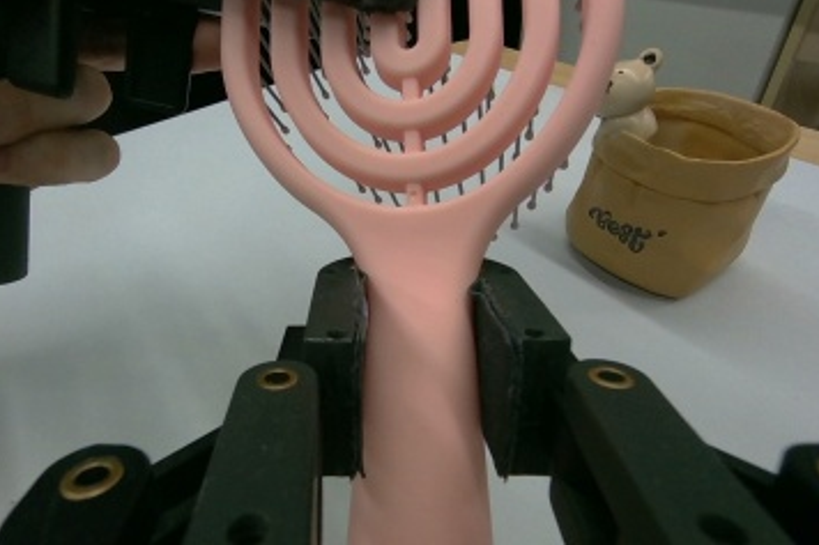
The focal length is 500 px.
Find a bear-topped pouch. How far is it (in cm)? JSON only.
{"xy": [670, 196], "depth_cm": 21.4}
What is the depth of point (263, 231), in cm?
33.4
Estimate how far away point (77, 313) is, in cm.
28.8
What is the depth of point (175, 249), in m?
0.327
